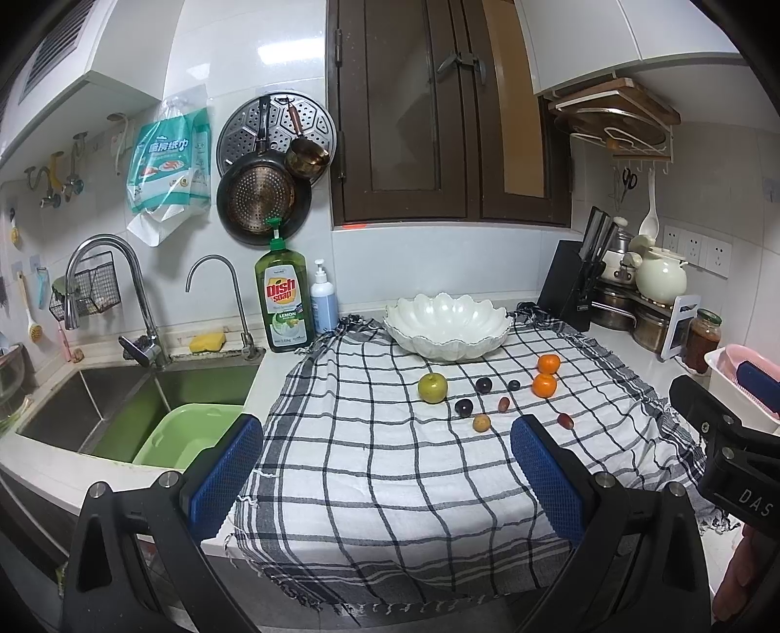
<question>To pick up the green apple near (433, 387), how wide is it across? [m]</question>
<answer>I'd say 0.048 m.</answer>
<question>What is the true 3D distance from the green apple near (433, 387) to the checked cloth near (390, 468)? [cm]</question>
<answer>roughly 14.9 cm</answer>
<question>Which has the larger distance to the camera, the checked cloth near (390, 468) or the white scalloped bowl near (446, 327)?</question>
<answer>I think the white scalloped bowl.</answer>
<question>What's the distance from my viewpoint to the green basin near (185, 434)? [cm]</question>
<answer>About 61.9 cm from the camera.</answer>
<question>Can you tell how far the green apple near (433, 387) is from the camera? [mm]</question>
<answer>453 mm from the camera.</answer>
